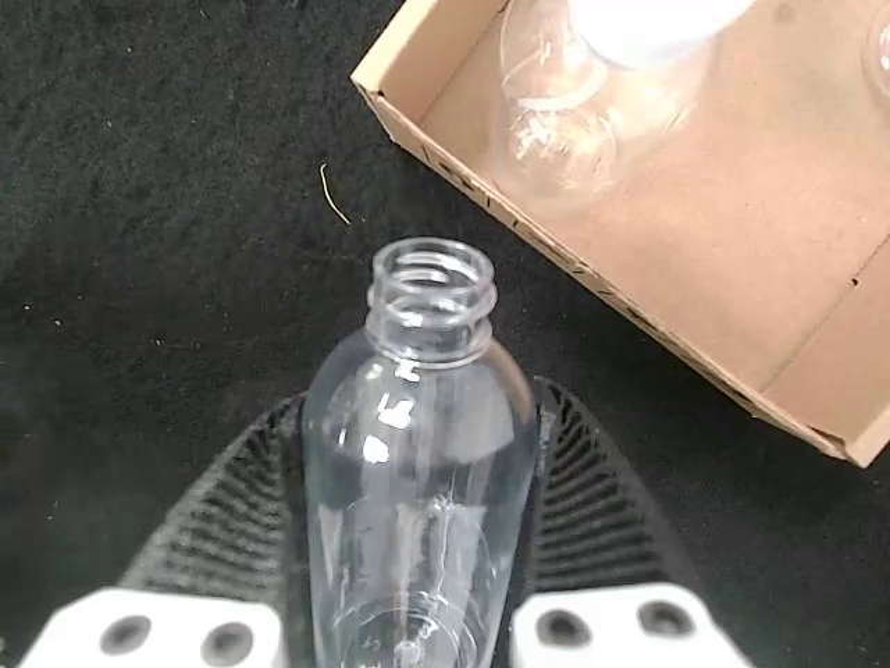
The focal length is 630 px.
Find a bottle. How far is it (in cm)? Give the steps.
Position in the image: (422, 416)
Opposite edges: (305, 452), (534, 452)
Size in the image = 534 - 305 = 229 px
True size ≈ 4.2 cm
Depth = focal length * true size / size in the image = 630 * 4.2 / 229 = 11.6 cm
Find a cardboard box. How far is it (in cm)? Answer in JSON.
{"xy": [743, 249], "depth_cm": 19.8}
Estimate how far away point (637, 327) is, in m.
0.20
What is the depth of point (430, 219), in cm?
20.5
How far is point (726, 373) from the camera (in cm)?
15.5
